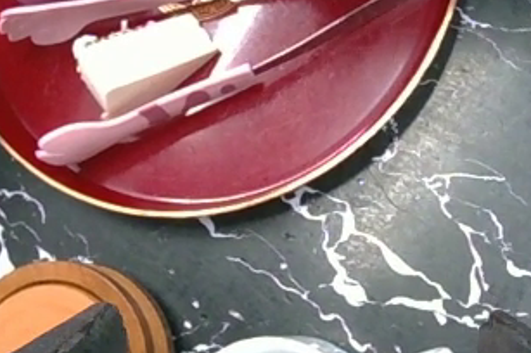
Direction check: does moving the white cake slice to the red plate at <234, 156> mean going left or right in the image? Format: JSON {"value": "right"}
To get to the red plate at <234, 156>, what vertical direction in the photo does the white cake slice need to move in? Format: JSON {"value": "down"}
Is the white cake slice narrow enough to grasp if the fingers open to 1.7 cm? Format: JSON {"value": false}
